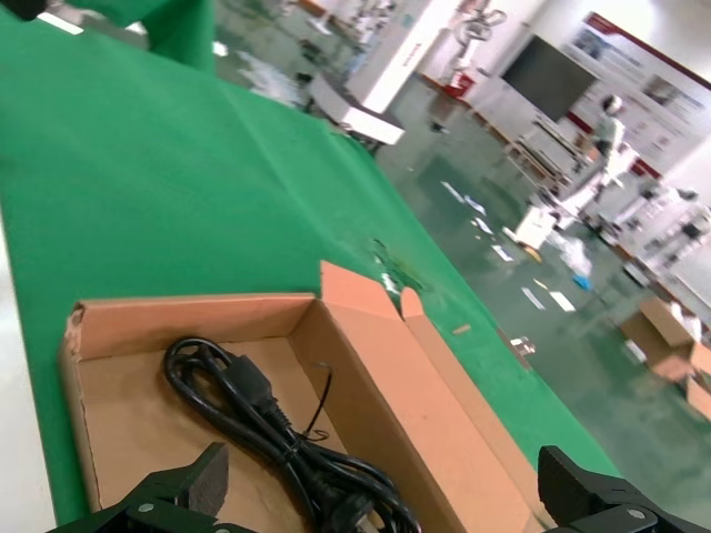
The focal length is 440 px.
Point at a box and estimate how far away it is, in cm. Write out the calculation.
Pixel: (672, 352)
Opposite edges: (647, 363), (683, 329)
Size in pixels = sqrt((683 - 647)**2 + (363 - 329)**2) = 50 px
Actual size ~ 38.5 cm
Depth = focal length * actual size / size in pixels = 440 * 38.5 / 50 = 338.8 cm
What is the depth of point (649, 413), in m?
2.891
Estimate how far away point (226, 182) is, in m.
0.494
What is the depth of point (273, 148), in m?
0.621
